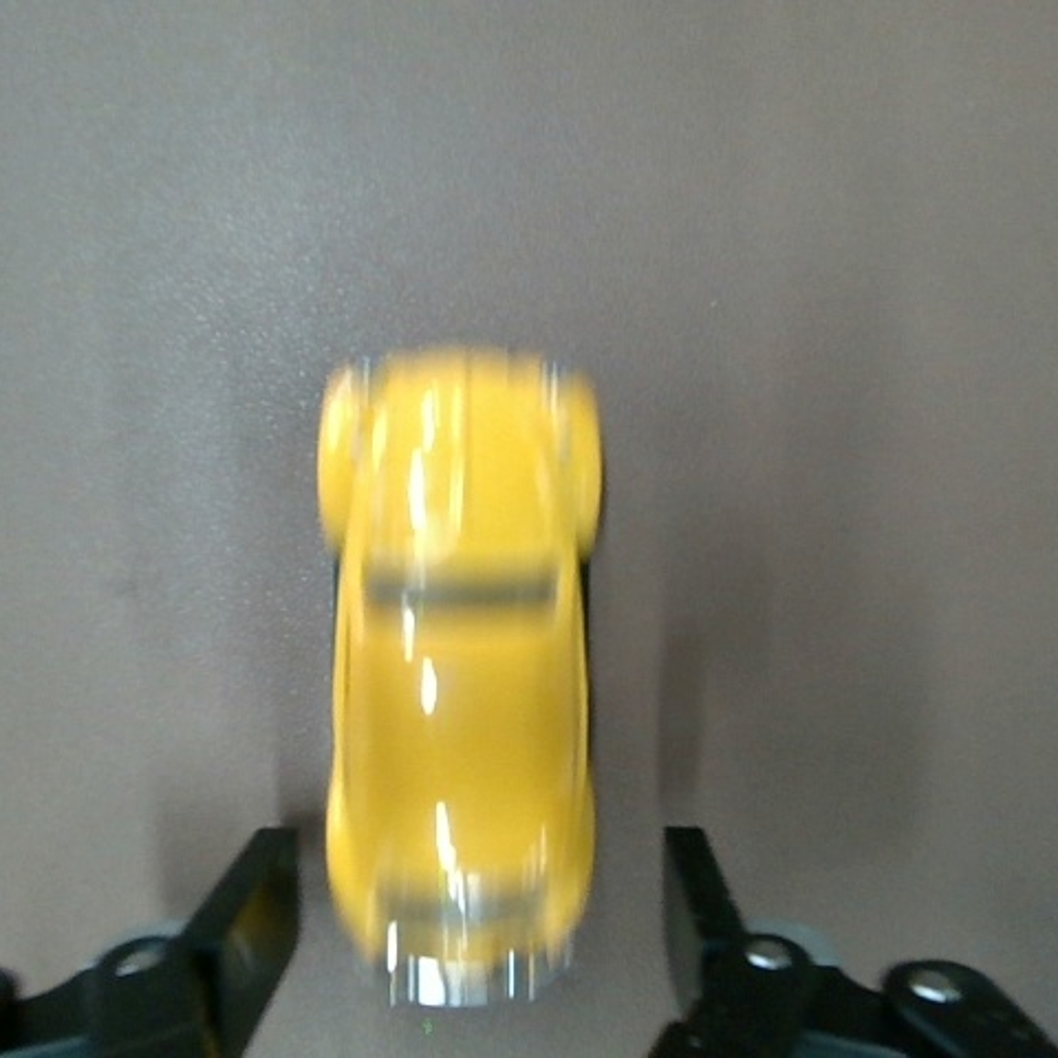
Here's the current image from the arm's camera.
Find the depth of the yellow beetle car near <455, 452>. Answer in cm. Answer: 12.5
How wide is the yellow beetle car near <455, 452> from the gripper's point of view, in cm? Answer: 3.8
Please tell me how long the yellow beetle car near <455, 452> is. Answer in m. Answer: 0.108
